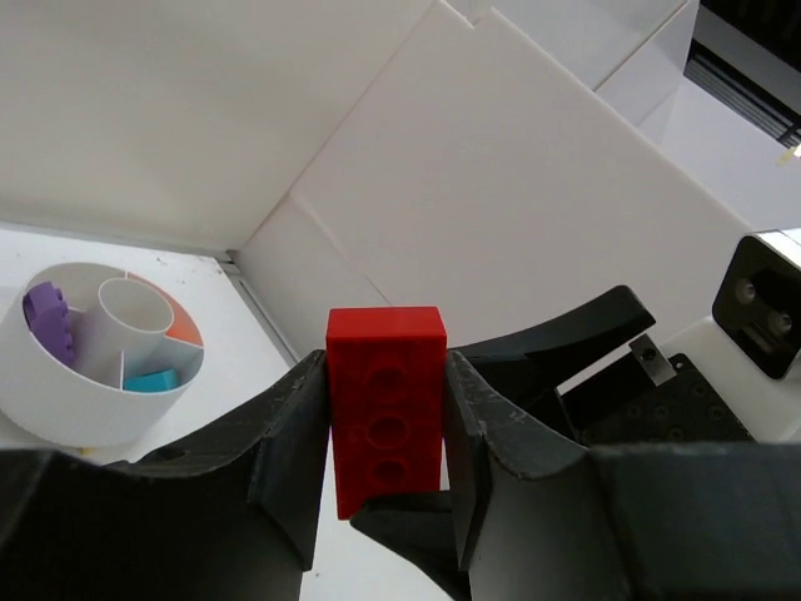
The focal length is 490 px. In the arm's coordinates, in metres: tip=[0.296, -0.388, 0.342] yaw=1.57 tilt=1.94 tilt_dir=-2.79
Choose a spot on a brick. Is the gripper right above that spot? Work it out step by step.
Brick: at (386, 406)
Going straight down, the gripper lands at: (384, 360)
Gap right in the image ≈ 0.004 m
Gap up in the image ≈ -0.017 m
Image right, in the arm's axes = (cos(yaw), sin(yaw)) = (cos(1.57), sin(1.57)) = (0.001, 1.000)
Image up, in the arm's axes = (-sin(yaw), cos(yaw)) = (-1.000, 0.001)
Move = gap right * image right + gap up * image up = 0.004 * (0.001, 1.000) + (-0.017) * (-1.000, 0.001) = (0.017, 0.004) m
Target = tip + move = (0.296, -0.388) + (0.017, 0.004) = (0.313, -0.384) m
Distance to move = sqrt(0.017^2 + 0.004^2) = 0.017 m
Lined up (within 0.02 m)? 0.017 < 0.02, so yes
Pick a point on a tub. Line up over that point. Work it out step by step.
Tub: at (75, 415)
Going straight down, the gripper lands at: (384, 360)
Gap right in the image ≈ -0.089 m
Gap up in the image ≈ 0.177 m, after correcting for the viewing angle (in raw pixels, the point is below the landing spot)
Image right, in the arm's axes = (cos(yaw), sin(yaw)) = (cos(1.57), sin(1.57)) = (0.001, 1.000)
Image up, in the arm's axes = (-sin(yaw), cos(yaw)) = (-1.000, 0.001)
Move = gap right * image right + gap up * image up = -0.089 * (0.001, 1.000) + 0.177 * (-1.000, 0.001) = (-0.177, -0.089) m
Target = tip + move = (0.296, -0.388) + (-0.177, -0.089) = (0.119, -0.477) m
Distance to move = sqrt((-0.177)^2 + (-0.089)^2) = 0.198 m
Lined up already (within 0.02 m)? 0.198 >= 0.02, so no
